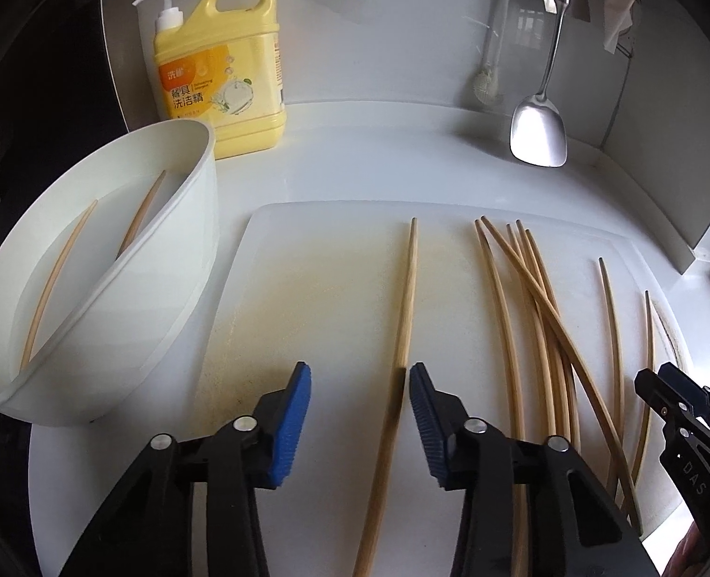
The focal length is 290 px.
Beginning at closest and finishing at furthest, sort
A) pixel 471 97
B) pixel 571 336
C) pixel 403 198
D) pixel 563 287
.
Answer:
1. pixel 571 336
2. pixel 563 287
3. pixel 403 198
4. pixel 471 97

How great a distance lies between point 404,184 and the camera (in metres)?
0.248

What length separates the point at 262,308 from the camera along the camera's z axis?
0.499ft

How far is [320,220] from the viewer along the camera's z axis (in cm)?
19.8

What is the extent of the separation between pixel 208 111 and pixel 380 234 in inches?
9.47

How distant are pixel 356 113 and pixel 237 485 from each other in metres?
0.398

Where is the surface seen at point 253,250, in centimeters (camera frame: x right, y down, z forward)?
(-6.7, -2.5, 18.0)

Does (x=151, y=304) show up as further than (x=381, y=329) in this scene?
No

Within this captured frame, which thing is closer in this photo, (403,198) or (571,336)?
(571,336)

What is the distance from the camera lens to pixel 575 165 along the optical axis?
0.346 m

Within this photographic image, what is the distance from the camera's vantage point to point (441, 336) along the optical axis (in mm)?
142

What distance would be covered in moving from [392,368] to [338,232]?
0.099 m

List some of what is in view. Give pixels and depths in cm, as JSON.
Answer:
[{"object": "yellow dish-soap jug", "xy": [219, 78], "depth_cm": 21.4}, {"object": "single chopstick", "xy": [405, 308], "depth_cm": 15.1}, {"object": "steel spatula", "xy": [539, 130], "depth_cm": 27.0}, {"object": "white tub", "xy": [191, 247], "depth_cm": 13.4}, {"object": "white cutting board", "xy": [323, 266], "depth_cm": 17.1}]

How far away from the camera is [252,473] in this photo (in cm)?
6.0

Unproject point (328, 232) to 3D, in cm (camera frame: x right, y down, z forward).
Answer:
(-1.8, -3.8, 19.0)

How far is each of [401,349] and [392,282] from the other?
4.2 cm

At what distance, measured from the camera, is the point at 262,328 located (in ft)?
0.474

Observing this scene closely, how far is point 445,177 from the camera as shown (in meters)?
0.262
